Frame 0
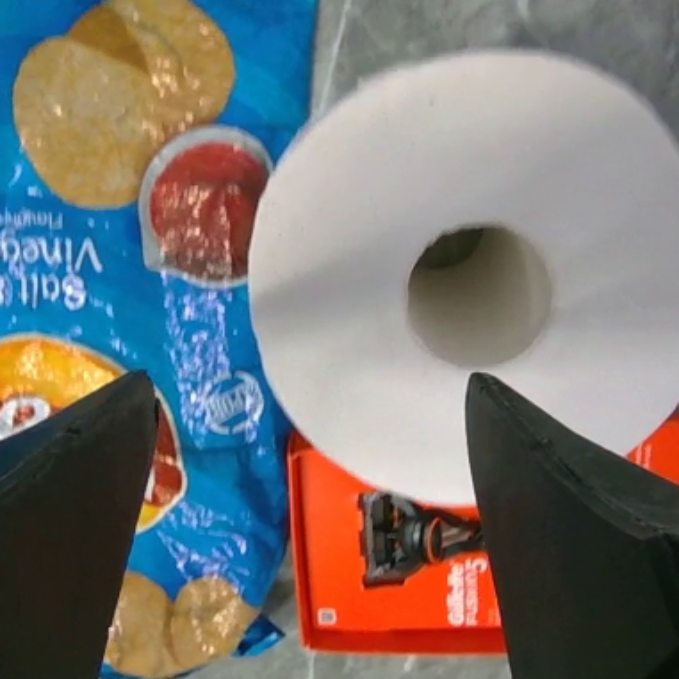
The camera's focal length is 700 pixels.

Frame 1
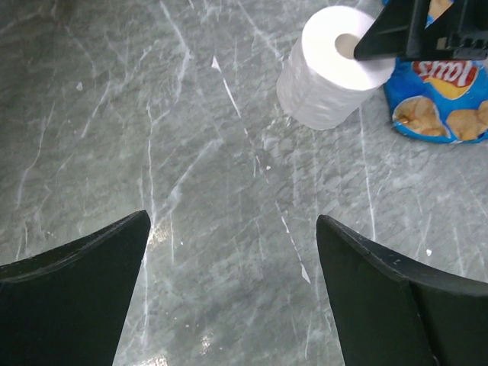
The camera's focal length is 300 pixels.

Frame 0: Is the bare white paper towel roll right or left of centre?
Right

